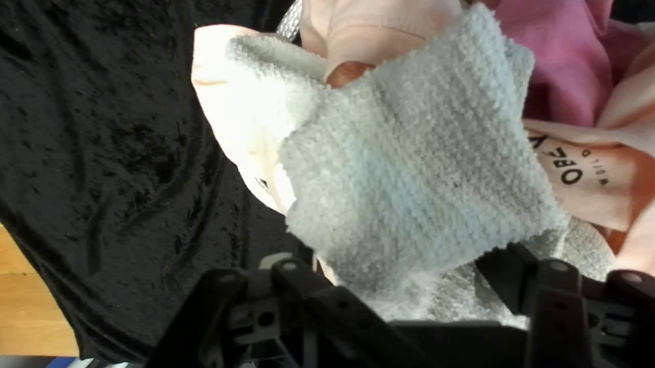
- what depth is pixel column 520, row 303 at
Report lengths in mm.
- Around 129 mm.
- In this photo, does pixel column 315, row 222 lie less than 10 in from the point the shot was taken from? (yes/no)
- Yes.
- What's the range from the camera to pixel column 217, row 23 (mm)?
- Roughly 267 mm.
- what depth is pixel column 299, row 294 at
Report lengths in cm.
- Estimated at 10.4 cm.
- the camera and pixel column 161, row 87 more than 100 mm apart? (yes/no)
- Yes.
